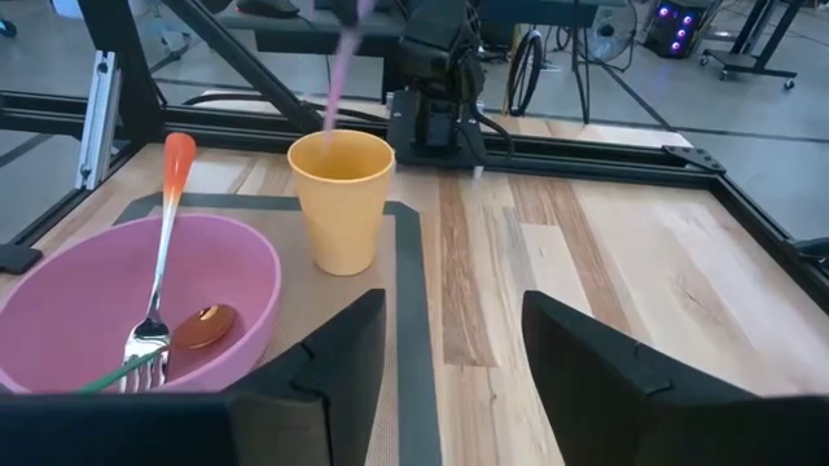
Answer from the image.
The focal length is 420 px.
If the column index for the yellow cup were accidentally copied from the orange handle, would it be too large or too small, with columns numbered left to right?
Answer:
too small
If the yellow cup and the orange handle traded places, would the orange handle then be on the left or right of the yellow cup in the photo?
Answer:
right
